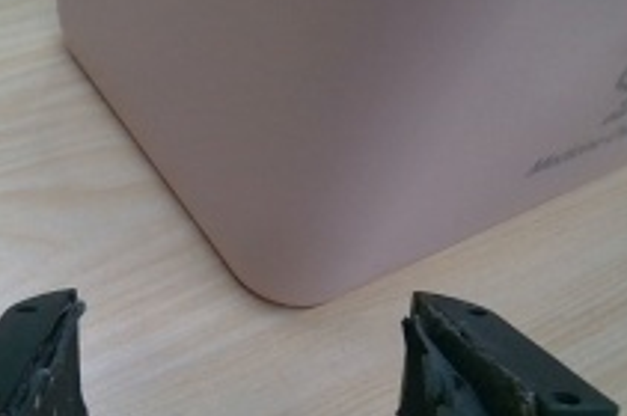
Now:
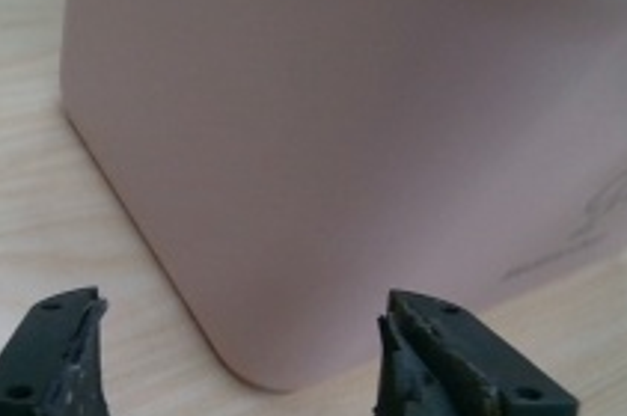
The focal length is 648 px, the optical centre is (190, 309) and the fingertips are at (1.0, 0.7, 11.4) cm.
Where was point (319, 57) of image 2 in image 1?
out of view
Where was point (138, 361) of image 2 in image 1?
[152, 285]
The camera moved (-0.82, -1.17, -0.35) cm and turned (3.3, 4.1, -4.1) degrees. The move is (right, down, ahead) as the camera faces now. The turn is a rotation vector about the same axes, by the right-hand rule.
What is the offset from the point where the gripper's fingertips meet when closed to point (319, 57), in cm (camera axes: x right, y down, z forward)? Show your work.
In image 1: out of view, so can't triangulate
Depth ≈ 12.4 cm
Right of the camera = (x − centre x) × depth / focal length = (319 − 190) × 12.4 / 648 = 2.5 cm
Down from the camera = (y − centre y) × depth / focal length = (57 − 309) × 12.4 / 648 = -4.8 cm
Offset = (right, down, depth) − fingertips = (2.5, -4.8, 12.4) − (1.0, 0.7, 11.4) = (1.5, -5.5, 1.0) cm
Is that point where the fingertips would close? no
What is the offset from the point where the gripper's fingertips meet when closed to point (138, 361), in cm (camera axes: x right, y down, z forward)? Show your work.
In image 1: (152, 285)
Lens distortion: small
Corrected for the turn = (152, 285) rotated by (-3.3, -4.1, 4.1) degrees = (106, 318)
Disparity in y = 318 − 361 = -43 px
Pixels from centre = 318 − 309 = 9 px
Depth = (focal length × move down − pixels from centre × move ahead) / disparity = (648 × (-1.17) − 9 × (-0.35)) / (-43) = (-758.16 − (-3.15)) / (-43) = -755.01 / (-43) = 17.6 cm
Right of the camera = (x − centre x) × depth / focal length = (138 − 190) × 17.6 / 648 = -1.4 cm
Down from the camera = (y − centre y) × depth / focal length = (361 − 309) × 17.6 / 648 = 1.4 cm
Offset = (right, down, depth) − fingertips = (-1.4, 1.4, 17.6) − (1.0, 0.7, 11.4) = (-2.4, 0.7, 6.2) cm
Is that point where the fingertips would close? no
